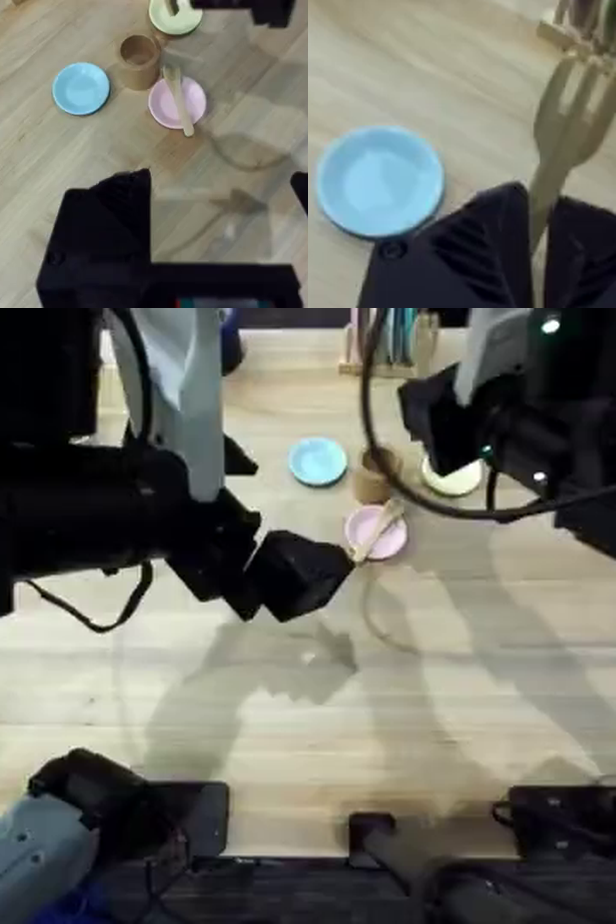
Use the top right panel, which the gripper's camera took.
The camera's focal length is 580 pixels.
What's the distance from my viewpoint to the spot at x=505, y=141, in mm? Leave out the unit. 414
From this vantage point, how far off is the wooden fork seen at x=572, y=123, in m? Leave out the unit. 0.191
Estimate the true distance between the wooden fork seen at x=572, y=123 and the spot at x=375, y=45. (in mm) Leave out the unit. 285
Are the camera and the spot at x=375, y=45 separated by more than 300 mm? yes
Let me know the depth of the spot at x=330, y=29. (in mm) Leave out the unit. 453
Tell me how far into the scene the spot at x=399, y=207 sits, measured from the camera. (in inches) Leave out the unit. 14.9
